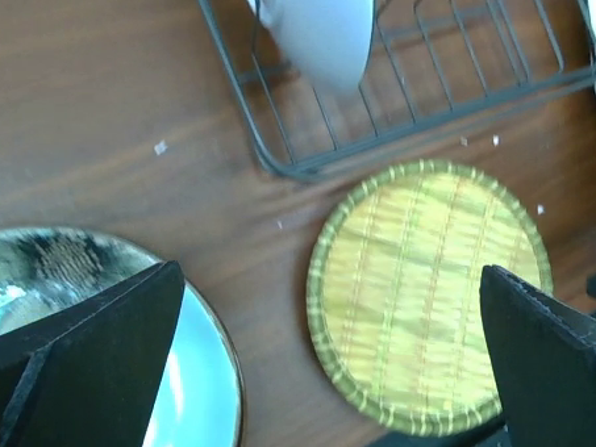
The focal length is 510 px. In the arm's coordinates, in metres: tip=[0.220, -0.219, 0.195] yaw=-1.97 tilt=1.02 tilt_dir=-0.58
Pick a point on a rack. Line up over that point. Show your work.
Rack: pixel (484, 36)
Going straight down, the gripper lands at: (256, 273)
Gap right in the picture ≈ 0.171 m
Gap up in the picture ≈ 0.185 m
Picture right, in the arm's axes = (cos(yaw), sin(yaw)) = (cos(-1.97), sin(-1.97)) = (-0.389, -0.921)
Picture up, in the arm's axes = (-sin(yaw), cos(yaw)) = (0.921, -0.389)
Move = gap right × picture right + gap up × picture up = 0.171 × (-0.389, -0.921) + 0.185 × (0.921, -0.389) = (0.104, -0.229) m
New position = tip + move = (0.220, -0.219) + (0.104, -0.229) = (0.324, -0.448) m
Length of the move = √(0.104² + (-0.229)²) = 0.252 m
Lined up before moving (within 0.02 m)? 0.252 ≥ 0.02, so no
